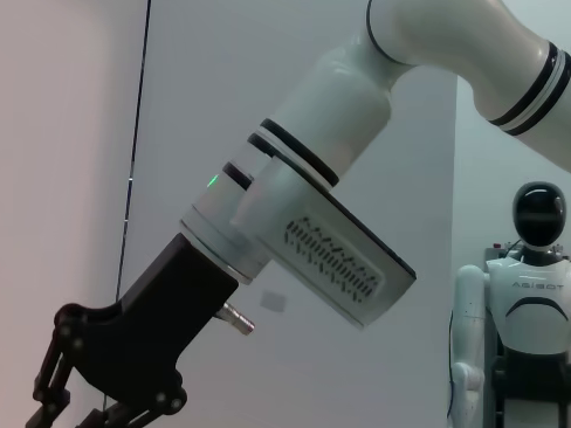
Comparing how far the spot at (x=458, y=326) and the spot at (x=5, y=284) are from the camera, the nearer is the spot at (x=5, y=284).
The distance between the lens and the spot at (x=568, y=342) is 227 centimeters.
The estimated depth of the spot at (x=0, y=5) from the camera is 72 centimeters.
